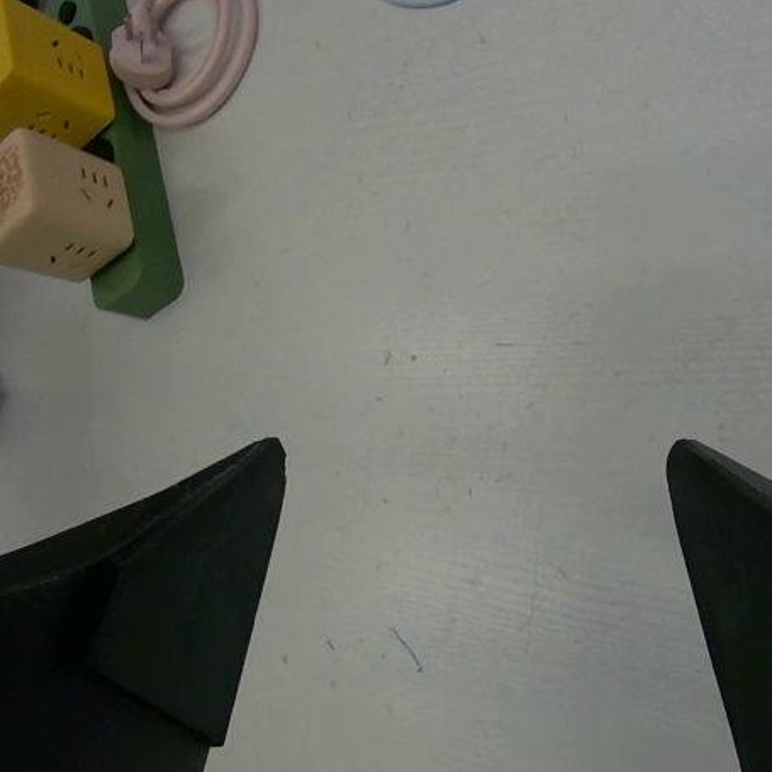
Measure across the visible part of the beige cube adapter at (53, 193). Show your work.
Actual span ≈ 7.2 cm
Edge pixels: (34, 273), (66, 144)
Span in the image = √((66 − 34)² + (273 − 144)²) = 133 px
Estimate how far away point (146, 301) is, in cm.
39.2
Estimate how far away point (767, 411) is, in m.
0.238
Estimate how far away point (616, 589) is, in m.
0.257
